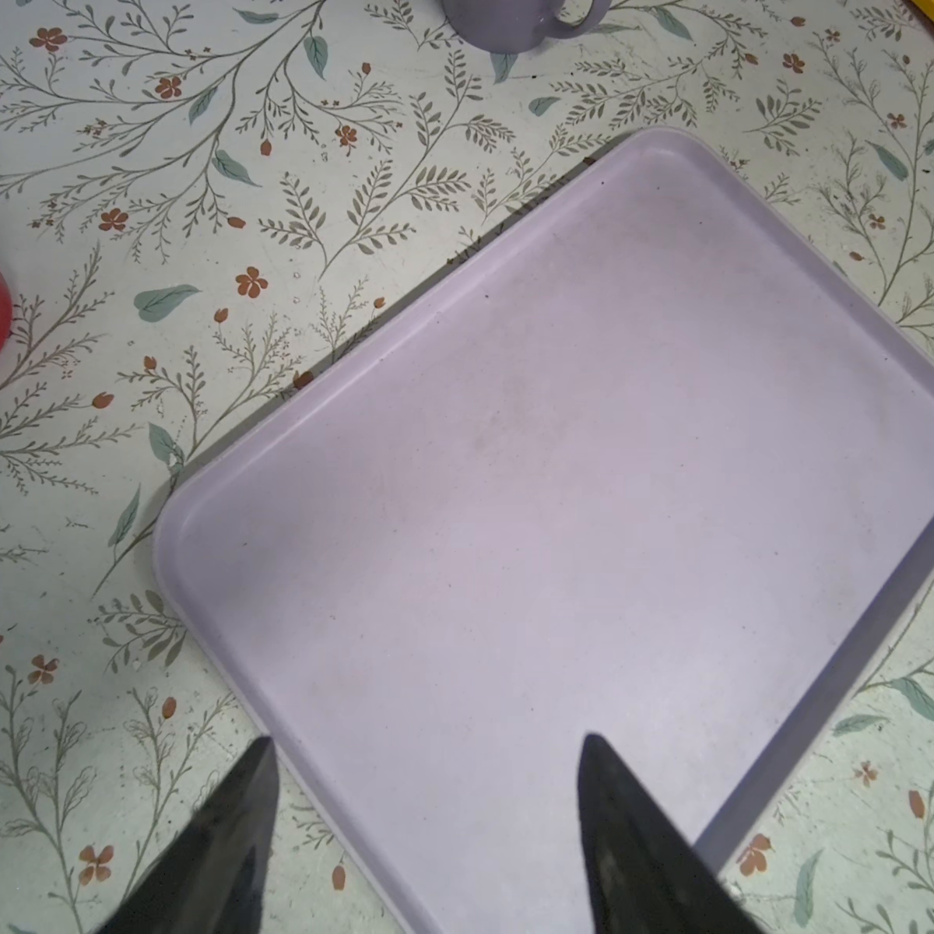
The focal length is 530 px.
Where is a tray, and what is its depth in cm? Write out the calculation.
Location: (609, 507)
Edge pixels: (306, 788), (894, 327)
Apparent size = sqrt((894 - 306)^2 + (788 - 327)^2) = 747 px
Real size ≈ 38.6 cm
Depth = focal length * real size / apparent size = 530 * 38.6 / 747 = 27.4 cm
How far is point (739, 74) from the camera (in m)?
0.357
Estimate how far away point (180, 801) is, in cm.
21.7
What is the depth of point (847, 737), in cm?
25.1
